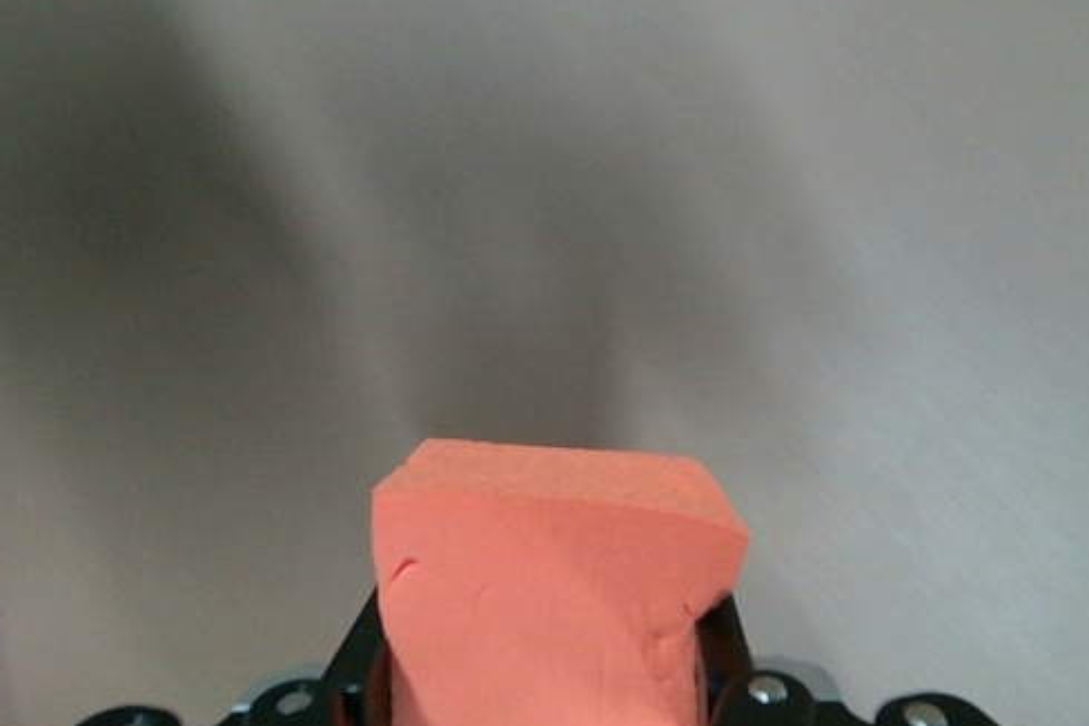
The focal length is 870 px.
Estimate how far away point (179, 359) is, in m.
0.301
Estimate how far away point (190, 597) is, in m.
0.303
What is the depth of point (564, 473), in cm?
14.1
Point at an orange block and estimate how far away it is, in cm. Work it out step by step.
Pixel: (548, 575)
Opposite edges: (388, 635), (693, 635)
Apparent span = 693 - 388 = 305 px
Actual span ≈ 4.7 cm
Distance = focal length * actual span / apparent span = 870 * 4.7 / 305 = 13.4 cm
